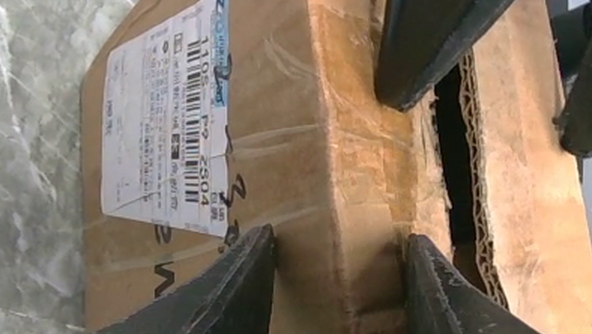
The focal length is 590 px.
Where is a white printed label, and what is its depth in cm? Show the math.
Position in the image: (167, 75)
Edges: (164, 222), (166, 19)
Size in the image = sqrt((166 - 164)^2 + (222 - 19)^2) = 203 px
Real size ≈ 7.3 cm
Distance = focal length * real size / size in the image = 590 * 7.3 / 203 = 21.2 cm
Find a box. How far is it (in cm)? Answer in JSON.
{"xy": [235, 116], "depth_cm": 16.7}
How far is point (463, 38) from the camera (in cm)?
12.7
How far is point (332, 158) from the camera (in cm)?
13.3
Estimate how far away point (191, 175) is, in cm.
18.9
